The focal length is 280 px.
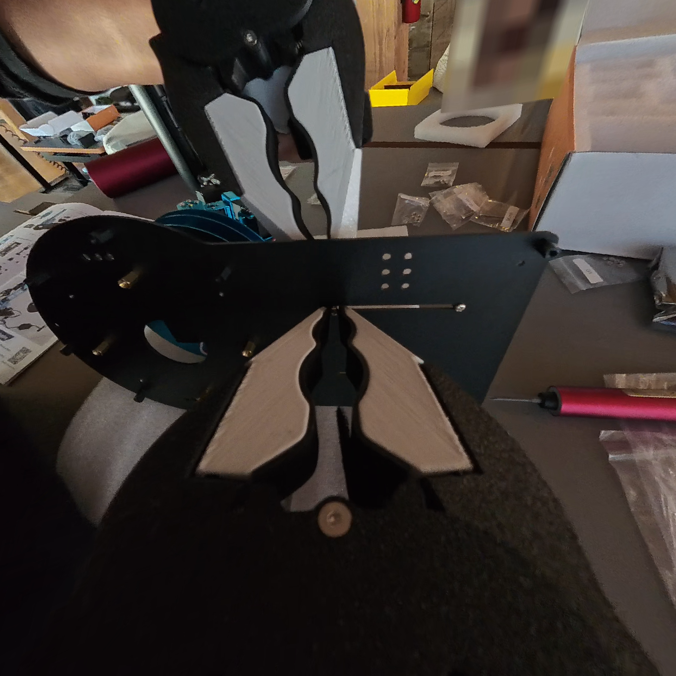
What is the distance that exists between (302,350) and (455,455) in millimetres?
58

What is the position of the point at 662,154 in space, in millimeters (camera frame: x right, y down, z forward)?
(226, -128, 198)

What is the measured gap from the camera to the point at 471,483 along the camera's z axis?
0.06m

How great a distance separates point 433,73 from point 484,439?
2035mm

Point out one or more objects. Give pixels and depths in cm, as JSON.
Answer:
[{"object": "red screwdriver", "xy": [614, 402], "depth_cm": 17.7}, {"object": "black plate", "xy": [420, 329], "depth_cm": 16.0}]

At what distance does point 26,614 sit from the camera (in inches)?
6.76

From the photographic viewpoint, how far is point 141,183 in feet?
1.75

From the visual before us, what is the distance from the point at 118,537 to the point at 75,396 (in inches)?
12.23

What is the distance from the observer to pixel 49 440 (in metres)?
0.25

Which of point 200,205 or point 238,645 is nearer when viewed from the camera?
point 238,645

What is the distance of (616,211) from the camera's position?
0.767ft

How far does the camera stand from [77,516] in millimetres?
206

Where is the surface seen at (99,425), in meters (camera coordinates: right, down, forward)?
(-0.207, 0.076, 0.246)

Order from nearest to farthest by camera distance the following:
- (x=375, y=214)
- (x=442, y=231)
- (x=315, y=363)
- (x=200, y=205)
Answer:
(x=315, y=363), (x=200, y=205), (x=442, y=231), (x=375, y=214)

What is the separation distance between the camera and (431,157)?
424 mm

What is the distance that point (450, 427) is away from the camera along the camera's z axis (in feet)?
0.24

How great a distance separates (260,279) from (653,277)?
30.6 cm

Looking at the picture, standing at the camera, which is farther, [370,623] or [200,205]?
[200,205]
